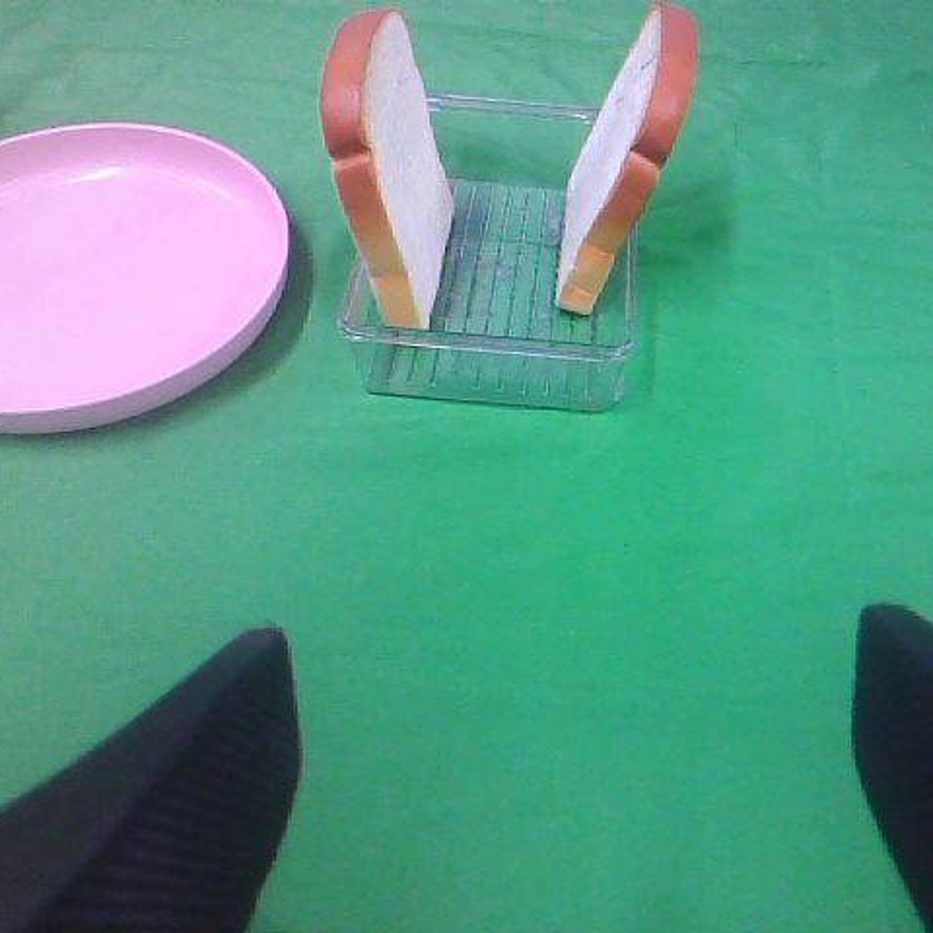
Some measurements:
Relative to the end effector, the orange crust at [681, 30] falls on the right.
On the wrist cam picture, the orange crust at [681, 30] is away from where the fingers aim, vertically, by 8.4cm up.
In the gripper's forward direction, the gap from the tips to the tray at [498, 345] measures 31.5cm.
